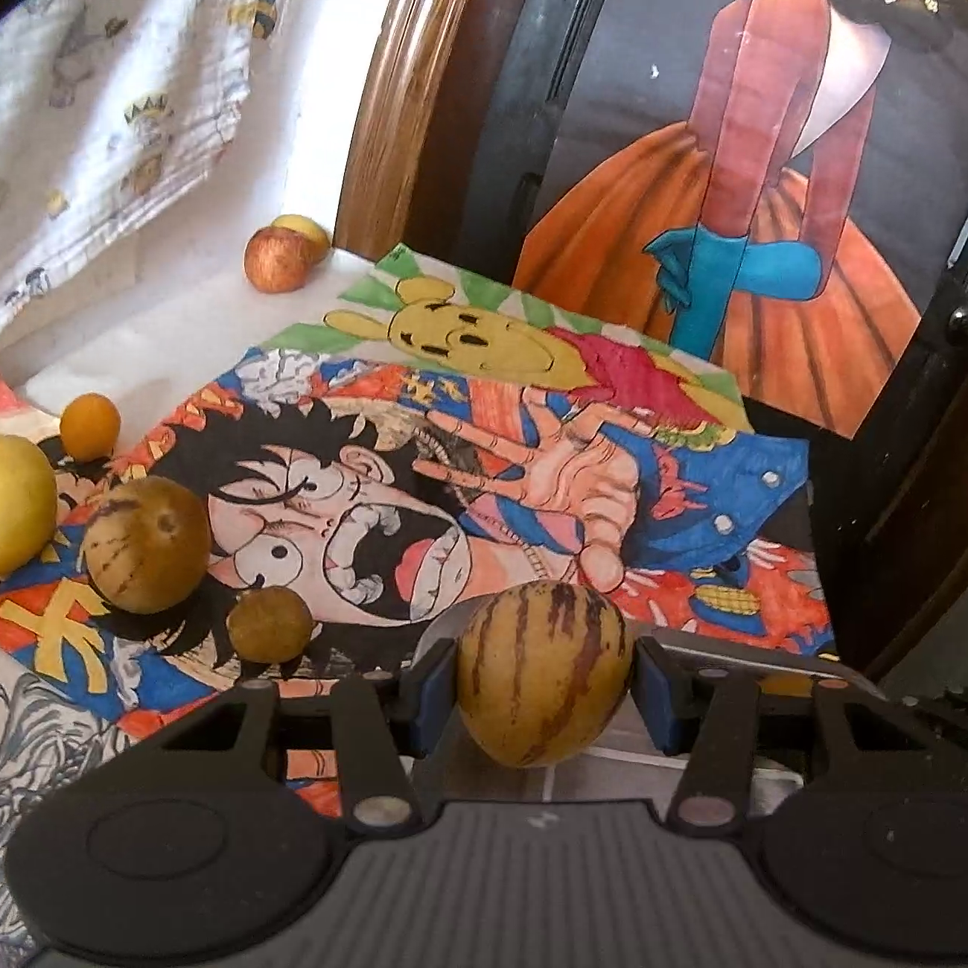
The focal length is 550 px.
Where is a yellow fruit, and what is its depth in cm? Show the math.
Location: (546, 650)
Edge pixels: (458, 674), (628, 674)
Size in pixels = 628 − 458 = 170 px
Actual size ≈ 4.1 cm
Depth = focal length × actual size ÷ size in pixels = 550 × 4.1 ÷ 170 = 13.3 cm
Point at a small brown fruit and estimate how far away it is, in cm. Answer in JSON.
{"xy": [149, 539], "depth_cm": 14.5}
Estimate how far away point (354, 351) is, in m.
0.35
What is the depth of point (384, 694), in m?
0.10
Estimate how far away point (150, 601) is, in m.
0.15
